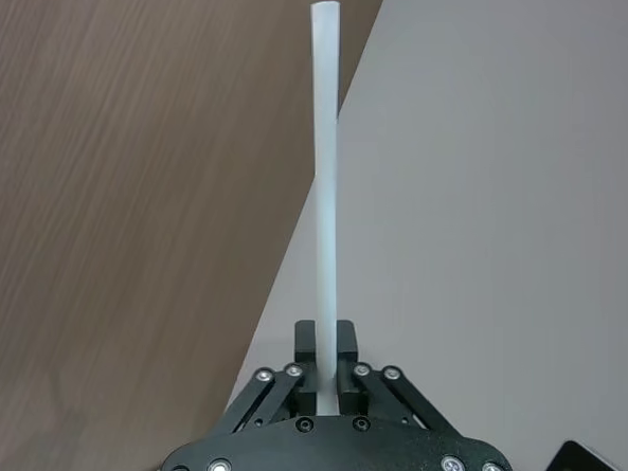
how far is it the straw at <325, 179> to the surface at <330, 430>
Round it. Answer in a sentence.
Measured point to point, the straw at <325, 179> and the surface at <330, 430> are 8 cm apart.
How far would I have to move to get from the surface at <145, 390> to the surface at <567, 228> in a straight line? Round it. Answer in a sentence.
The direct distance between the surface at <145, 390> and the surface at <567, 228> works out to 55 cm.
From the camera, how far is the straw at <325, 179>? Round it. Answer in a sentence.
Along the camera's viewing axis, the straw at <325, 179> is 15 cm out.
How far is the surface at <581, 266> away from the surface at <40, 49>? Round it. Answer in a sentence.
The surface at <40, 49> lies at a distance from the surface at <581, 266> of about 55 cm.
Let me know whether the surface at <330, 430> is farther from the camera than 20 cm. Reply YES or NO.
NO.
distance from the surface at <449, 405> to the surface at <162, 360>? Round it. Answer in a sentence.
A straight line from the surface at <449, 405> to the surface at <162, 360> would be 37 cm long.
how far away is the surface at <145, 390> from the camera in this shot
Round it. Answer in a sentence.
In this image, the depth of the surface at <145, 390> is roughly 51 cm.
